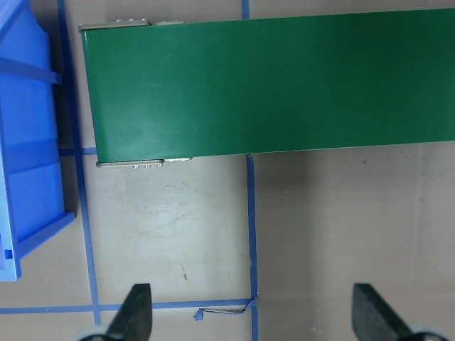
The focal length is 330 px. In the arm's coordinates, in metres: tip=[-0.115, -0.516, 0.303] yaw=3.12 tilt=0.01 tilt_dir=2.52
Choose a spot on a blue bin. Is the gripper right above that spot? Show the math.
Blue bin: at (33, 214)
Going straight down, the gripper lands at: (237, 185)
Offset right in the image ≈ -0.245 m
Offset up in the image ≈ -0.016 m
Image right, in the arm's axes = (cos(yaw), sin(yaw)) = (cos(3.12), sin(3.12)) = (-1.000, 0.022)
Image up, in the arm's axes = (-sin(yaw), cos(yaw)) = (-0.022, -1.000)
Move = offset right × image right + offset up × image up = -0.245 × (-1.000, 0.022) + (-0.016) × (-0.022, -1.000) = (0.245, 0.011) m
New position = tip + move = (-0.115, -0.516) + (0.245, 0.011) = (0.130, -0.505) m
Distance to move = √(0.245² + 0.011²) = 0.245 m
Lined up (within 0.02 m)? 0.245 ≥ 0.02, so no
